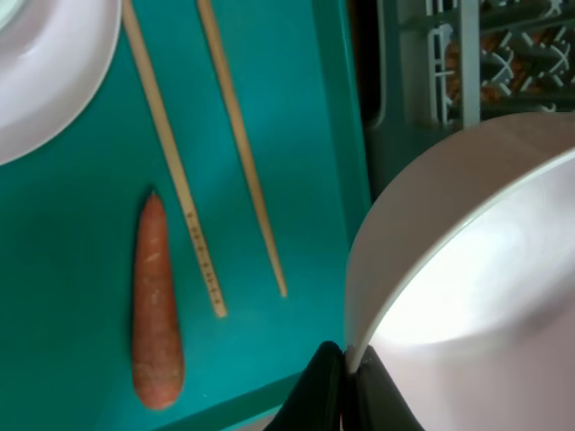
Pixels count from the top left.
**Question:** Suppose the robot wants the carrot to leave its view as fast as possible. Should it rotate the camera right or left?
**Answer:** Right

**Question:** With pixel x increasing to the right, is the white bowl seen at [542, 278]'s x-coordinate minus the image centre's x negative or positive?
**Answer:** Positive

